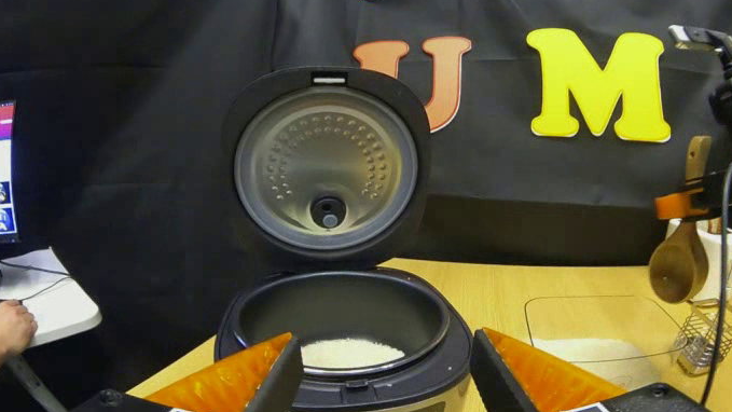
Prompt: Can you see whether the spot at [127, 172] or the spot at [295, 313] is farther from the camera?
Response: The spot at [127, 172] is further.

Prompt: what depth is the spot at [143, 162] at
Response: About 0.752 m.

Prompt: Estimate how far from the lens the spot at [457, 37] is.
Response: I'd estimate 0.719 m.

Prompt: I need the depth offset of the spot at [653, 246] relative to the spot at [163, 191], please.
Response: Roughly -0.215 m.

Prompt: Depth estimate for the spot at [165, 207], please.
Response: 0.806 m.

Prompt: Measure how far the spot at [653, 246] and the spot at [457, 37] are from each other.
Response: Estimated: 0.745 m.

